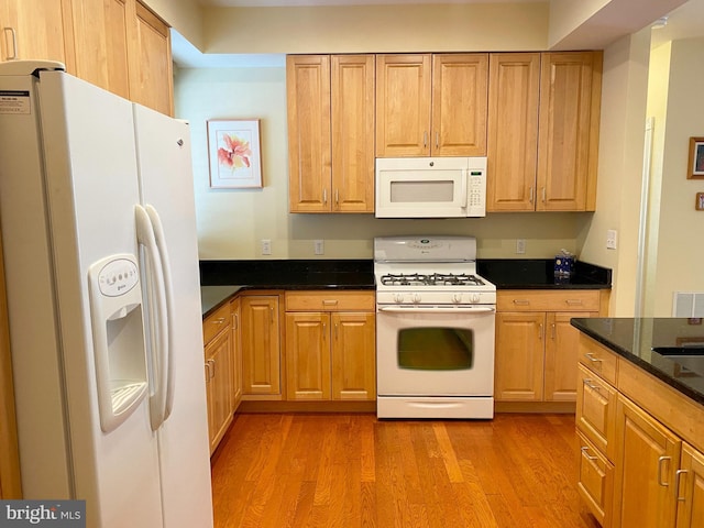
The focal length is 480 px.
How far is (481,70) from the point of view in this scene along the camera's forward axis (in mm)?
3152

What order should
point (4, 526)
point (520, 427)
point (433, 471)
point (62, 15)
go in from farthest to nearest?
point (520, 427) > point (433, 471) > point (62, 15) > point (4, 526)

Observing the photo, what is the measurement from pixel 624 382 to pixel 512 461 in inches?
46.2

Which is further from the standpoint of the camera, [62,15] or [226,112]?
[226,112]

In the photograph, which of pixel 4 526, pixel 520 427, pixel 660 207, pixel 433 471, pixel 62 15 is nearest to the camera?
pixel 4 526

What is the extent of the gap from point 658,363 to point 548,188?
6.47 feet

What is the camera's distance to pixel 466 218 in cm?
353

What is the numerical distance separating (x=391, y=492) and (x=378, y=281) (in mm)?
1321

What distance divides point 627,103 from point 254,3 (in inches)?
94.2

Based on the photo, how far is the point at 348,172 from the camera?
128 inches

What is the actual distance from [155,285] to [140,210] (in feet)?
0.67

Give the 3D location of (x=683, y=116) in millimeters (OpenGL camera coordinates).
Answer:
(2483, 1107, -3570)

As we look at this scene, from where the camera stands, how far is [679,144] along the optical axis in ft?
11.8

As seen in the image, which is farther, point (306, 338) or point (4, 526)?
point (306, 338)

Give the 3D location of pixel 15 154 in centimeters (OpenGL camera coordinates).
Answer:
(-73, 24, -103)

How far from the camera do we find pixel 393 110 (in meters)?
3.19

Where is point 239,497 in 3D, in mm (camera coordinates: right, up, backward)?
(-552, -1145, -2336)

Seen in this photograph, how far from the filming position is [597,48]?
3.10 m

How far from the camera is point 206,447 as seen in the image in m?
1.85

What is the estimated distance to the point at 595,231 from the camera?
3277 mm

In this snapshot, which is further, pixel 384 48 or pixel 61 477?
pixel 384 48

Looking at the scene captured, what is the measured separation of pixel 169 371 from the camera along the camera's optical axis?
136 centimetres

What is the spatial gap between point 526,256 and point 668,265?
114cm
